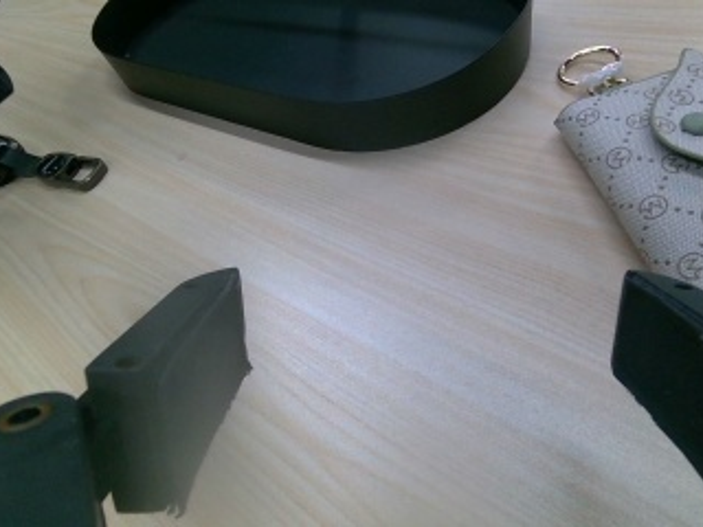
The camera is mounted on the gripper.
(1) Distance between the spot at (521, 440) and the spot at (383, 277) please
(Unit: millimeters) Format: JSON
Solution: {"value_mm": 77}
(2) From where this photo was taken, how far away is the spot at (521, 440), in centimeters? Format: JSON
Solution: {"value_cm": 14.0}
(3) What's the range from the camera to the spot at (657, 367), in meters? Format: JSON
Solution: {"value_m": 0.082}
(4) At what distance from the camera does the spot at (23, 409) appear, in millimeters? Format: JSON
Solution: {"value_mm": 66}
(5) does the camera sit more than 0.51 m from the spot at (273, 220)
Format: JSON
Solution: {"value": false}
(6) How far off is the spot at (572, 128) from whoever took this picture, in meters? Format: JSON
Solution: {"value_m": 0.185}
